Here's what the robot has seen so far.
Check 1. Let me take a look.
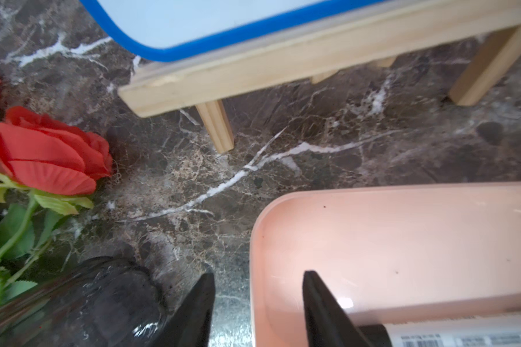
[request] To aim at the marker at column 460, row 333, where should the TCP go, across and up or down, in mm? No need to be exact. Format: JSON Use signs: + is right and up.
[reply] {"right_mm": 121, "up_mm": -42}
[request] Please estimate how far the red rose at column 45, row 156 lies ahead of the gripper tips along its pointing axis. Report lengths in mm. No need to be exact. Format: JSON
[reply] {"answer_mm": 67}
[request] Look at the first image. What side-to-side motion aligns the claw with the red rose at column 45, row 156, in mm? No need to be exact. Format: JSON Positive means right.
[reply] {"right_mm": -153}
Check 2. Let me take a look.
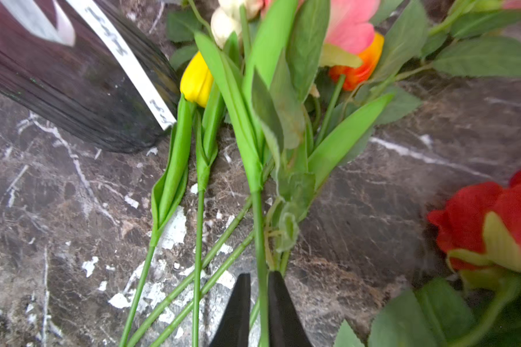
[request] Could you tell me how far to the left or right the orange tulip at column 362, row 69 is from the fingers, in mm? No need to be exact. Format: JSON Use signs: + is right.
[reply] {"right_mm": 79}
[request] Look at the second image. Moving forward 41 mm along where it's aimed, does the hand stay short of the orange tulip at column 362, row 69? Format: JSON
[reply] {"answer": true}
